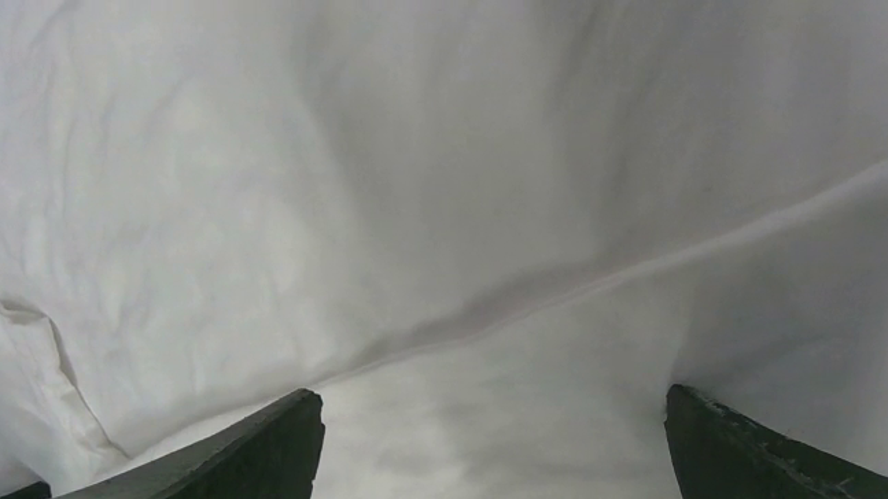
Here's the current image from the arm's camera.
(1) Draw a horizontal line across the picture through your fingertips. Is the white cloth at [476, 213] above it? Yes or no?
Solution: Yes
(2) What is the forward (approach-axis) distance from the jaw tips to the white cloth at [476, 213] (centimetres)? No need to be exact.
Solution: 4 centimeters
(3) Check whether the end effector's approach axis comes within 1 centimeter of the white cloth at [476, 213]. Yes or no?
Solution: No
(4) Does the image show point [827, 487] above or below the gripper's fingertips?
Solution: Below
